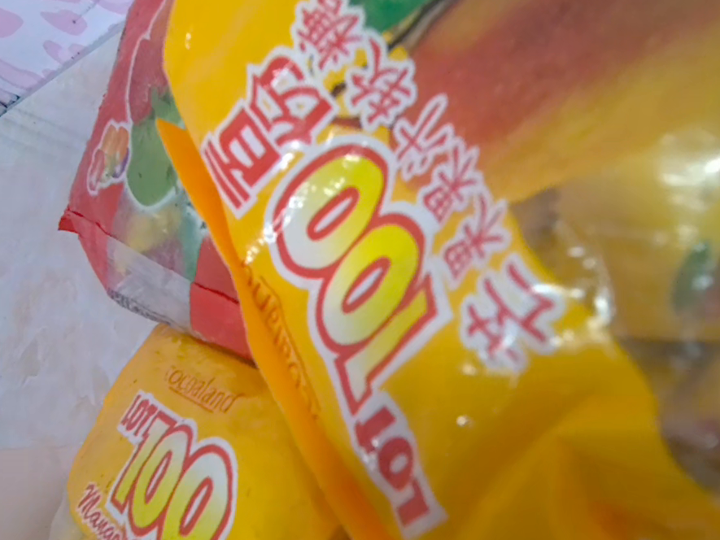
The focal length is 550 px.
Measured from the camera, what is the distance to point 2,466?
0.743 ft

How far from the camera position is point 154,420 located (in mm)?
154

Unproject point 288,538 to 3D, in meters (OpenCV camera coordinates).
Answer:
(-0.014, 0.051, 0.107)

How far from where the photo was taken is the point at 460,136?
2.93 inches

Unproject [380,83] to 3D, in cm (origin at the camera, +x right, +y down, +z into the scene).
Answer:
(0.3, -2.6, 8.6)

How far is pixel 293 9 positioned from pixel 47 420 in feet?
1.06

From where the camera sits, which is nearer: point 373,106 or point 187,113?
point 373,106

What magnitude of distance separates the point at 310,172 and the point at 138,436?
0.345 ft

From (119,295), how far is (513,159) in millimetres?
156

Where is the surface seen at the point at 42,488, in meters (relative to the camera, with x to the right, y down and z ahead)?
(-0.137, 0.089, 0.230)

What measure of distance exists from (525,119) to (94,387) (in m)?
0.30

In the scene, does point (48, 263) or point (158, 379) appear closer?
point (158, 379)

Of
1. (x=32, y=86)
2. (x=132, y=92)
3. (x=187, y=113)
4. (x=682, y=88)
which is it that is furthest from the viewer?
(x=32, y=86)

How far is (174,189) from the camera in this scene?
0.552 feet

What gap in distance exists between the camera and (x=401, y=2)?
0.279ft

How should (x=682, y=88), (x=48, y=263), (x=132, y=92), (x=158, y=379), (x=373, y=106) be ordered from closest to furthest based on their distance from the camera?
(x=682, y=88) < (x=373, y=106) < (x=158, y=379) < (x=132, y=92) < (x=48, y=263)

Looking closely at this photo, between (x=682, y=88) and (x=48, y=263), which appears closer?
(x=682, y=88)

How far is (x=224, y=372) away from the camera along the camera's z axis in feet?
0.49

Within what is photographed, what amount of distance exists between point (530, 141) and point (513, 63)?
11mm

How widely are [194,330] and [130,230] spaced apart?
44mm

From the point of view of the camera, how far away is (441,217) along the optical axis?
2.87 inches

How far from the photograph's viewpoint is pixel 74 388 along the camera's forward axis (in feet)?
1.04

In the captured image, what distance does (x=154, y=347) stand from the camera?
19.0cm
